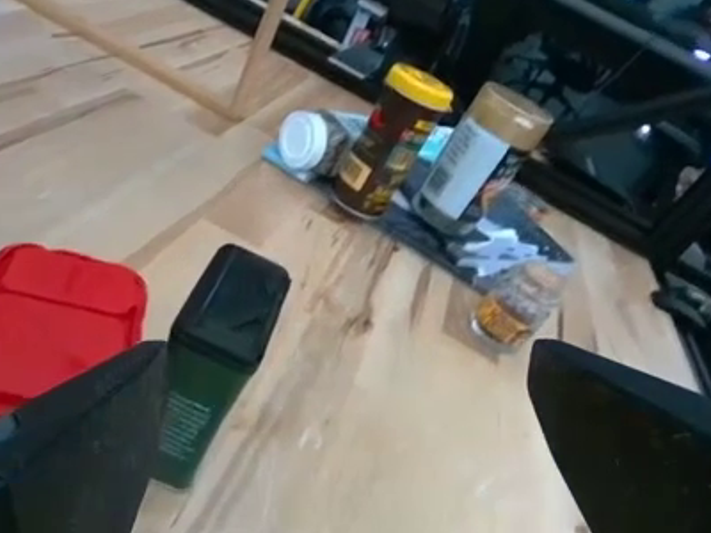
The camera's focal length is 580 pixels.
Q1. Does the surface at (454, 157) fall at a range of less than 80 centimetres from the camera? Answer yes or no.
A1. yes

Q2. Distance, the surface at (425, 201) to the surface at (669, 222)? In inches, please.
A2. 14.5 inches

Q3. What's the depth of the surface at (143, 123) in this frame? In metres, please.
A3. 0.423 metres

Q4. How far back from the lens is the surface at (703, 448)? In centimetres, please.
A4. 7.1 centimetres

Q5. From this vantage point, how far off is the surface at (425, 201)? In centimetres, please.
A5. 47.8 centimetres

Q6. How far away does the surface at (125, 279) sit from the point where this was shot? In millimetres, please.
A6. 180 millimetres

